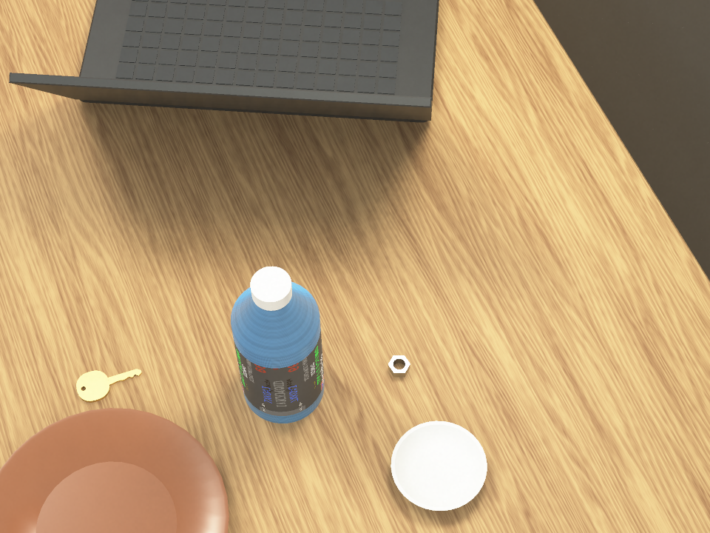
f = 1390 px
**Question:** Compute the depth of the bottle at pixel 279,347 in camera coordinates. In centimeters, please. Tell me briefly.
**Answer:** Approximately 103.7 centimetres.

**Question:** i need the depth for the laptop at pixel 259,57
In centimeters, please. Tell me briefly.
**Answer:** Roughly 132.2 centimetres from the viewpoint.

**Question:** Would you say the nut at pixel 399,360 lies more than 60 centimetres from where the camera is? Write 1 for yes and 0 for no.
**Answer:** 1

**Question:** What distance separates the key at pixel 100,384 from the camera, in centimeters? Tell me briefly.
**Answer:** Estimated at 116.1 centimetres.

